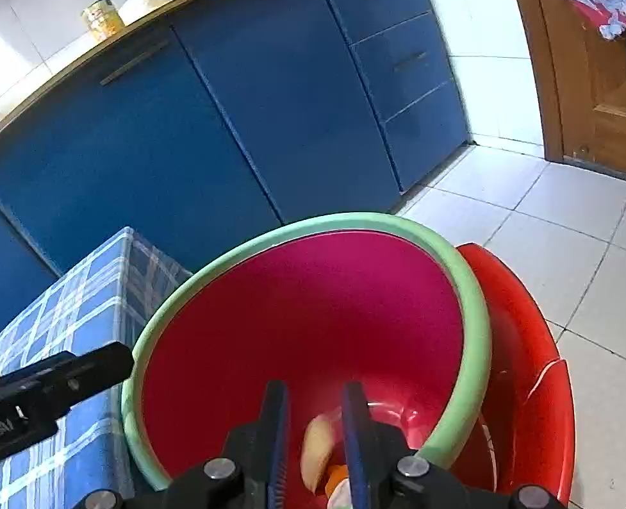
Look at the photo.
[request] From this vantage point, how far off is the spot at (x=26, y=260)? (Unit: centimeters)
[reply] Roughly 61.5 centimeters.
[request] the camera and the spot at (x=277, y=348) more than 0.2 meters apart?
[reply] Yes.
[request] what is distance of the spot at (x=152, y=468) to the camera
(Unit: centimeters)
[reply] Roughly 19.2 centimeters.
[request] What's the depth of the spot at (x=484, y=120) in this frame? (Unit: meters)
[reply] Roughly 1.199 meters.
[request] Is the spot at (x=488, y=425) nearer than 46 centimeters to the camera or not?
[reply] Yes.
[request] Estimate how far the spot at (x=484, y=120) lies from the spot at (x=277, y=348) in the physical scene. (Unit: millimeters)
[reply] Roughly 1166 millimeters.
